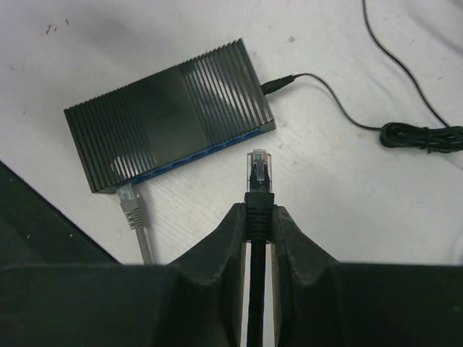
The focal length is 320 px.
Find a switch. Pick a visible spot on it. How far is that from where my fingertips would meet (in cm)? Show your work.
Where the fingertips would meet: pixel (258, 211), depth ≈ 14.9 cm
Switch: pixel (166, 108), depth ≈ 22.2 cm
Forward = object depth - fingertip depth = 22.2 - 14.9 = 7.3 cm
Right of the fingertips ≈ -6.7 cm
Down from the fingertips ≈ -6.4 cm
Straight-line distance = √(forward² + right² + down²) = √(7.3² + (-6.7)² + (-6.4)²) = 11.8 cm
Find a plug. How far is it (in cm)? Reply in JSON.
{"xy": [257, 170], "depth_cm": 14.6}
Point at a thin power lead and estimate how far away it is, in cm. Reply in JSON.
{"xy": [336, 97], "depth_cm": 24.4}
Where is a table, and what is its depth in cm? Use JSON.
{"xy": [395, 217], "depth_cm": 23.7}
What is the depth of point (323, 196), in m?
0.240
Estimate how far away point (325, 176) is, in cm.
24.1
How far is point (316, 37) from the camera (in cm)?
24.9
